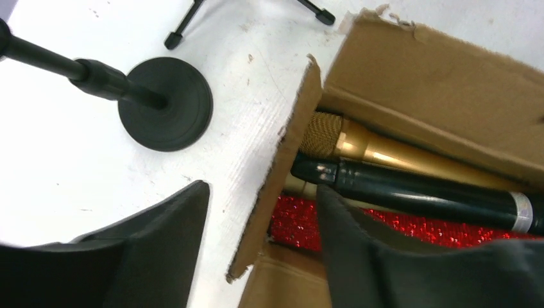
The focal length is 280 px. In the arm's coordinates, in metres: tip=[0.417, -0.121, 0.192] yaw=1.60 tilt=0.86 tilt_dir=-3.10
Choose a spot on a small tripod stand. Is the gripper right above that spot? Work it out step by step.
Small tripod stand: at (325, 17)
Spot straight below the gripper: (270, 168)
Error right in the image ~ 0.063 m
Error up in the image ~ 0.171 m
Image right, in the arm's axes = (cos(yaw), sin(yaw)) = (cos(1.60), sin(1.60)) = (-0.029, 1.000)
Image up, in the arm's axes = (-sin(yaw), cos(yaw)) = (-1.000, -0.029)
Move = error right * image right + error up * image up = 0.063 * (-0.029, 1.000) + 0.171 * (-1.000, -0.029) = (-0.173, 0.058) m
New position = tip + move = (0.417, -0.121) + (-0.173, 0.058) = (0.244, -0.063) m
Length of the move = sqrt((-0.173)**2 + 0.058**2) = 0.182 m
Lined up (within 0.02 m)? 0.182 >= 0.02, so no
